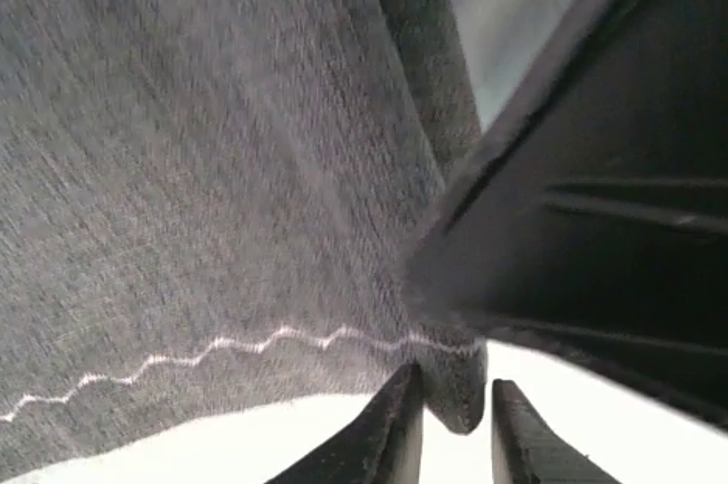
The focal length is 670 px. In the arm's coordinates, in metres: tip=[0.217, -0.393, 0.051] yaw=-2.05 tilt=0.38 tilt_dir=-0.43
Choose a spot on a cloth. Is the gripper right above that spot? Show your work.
Cloth: pixel (135, 127)
Going straight down, the gripper lands at: (455, 372)
Offset right in the image ≈ -0.072 m
Offset up in the image ≈ 0.053 m
Image right, in the arm's axes = (cos(yaw), sin(yaw)) = (cos(-2.05), sin(-2.05)) = (-0.461, -0.887)
Image up, in the arm's axes = (-sin(yaw), cos(yaw)) = (0.887, -0.461)
Move = offset right * image right + offset up * image up = -0.072 * (-0.461, -0.887) + 0.053 * (0.887, -0.461) = (0.080, 0.039) m
New position = tip + move = (0.217, -0.393) + (0.080, 0.039) = (0.297, -0.354) m
Distance to move = sqrt(0.080^2 + 0.039^2) = 0.089 m
Lined up (within 0.02 m)? 0.089 >= 0.02, so no
